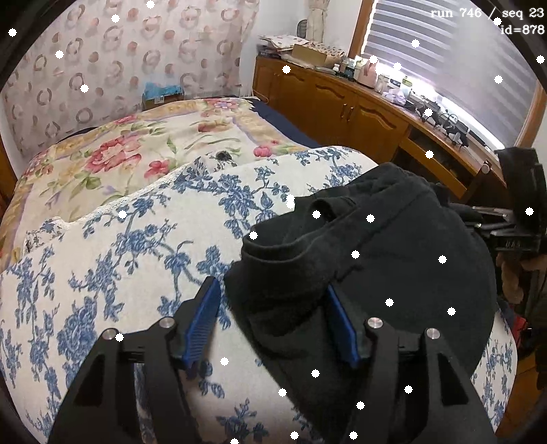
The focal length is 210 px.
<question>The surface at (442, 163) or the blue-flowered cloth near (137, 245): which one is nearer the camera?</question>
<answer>The blue-flowered cloth near (137, 245).</answer>
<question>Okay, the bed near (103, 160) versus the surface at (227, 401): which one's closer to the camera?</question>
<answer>The surface at (227, 401).</answer>
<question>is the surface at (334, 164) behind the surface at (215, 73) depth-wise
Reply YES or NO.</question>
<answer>NO.</answer>
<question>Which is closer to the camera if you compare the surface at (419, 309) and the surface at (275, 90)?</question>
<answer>The surface at (419, 309).</answer>
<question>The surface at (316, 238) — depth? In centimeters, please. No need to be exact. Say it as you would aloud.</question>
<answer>Eleven centimetres.</answer>
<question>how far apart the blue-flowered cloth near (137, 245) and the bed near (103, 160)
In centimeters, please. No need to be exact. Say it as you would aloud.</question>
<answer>Seventy-seven centimetres.</answer>
